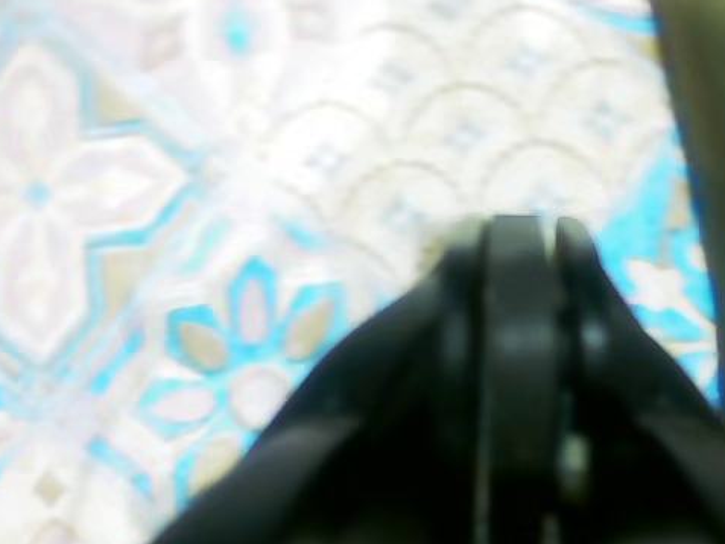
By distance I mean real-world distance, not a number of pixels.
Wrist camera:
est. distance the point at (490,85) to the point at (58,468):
16cm
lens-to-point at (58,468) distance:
24cm
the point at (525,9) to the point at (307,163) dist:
7cm
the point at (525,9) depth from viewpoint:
23cm
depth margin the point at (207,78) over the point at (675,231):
4cm
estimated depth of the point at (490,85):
23cm
